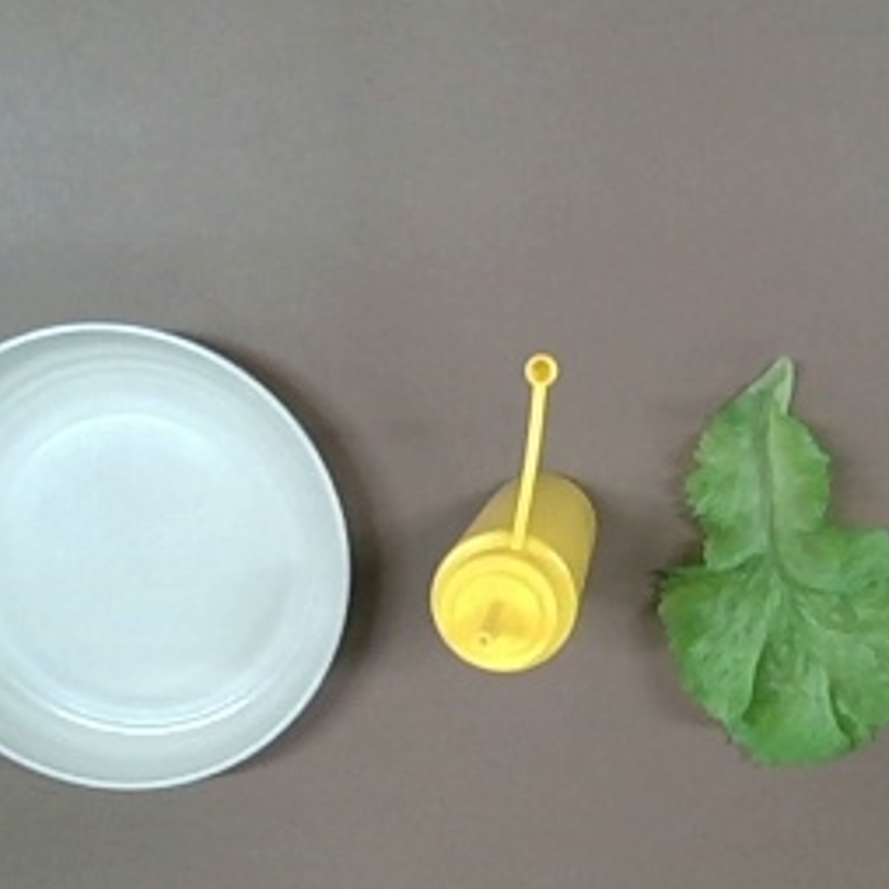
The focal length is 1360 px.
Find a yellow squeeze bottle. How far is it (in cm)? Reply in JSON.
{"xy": [509, 582], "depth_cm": 43.0}
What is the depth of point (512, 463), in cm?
57.9
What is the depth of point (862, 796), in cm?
59.9
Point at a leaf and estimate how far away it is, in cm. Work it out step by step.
Position in the image: (810, 624)
Edge pixels: (694, 461), (877, 731)
Span in the image = √((877 - 694)² + (731 - 461)²) = 326 px
Actual span ≈ 14.2 cm
Distance from the camera = focal length × actual span / span in the image = 1360 × 14.2 / 326 = 59.2 cm
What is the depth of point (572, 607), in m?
0.446
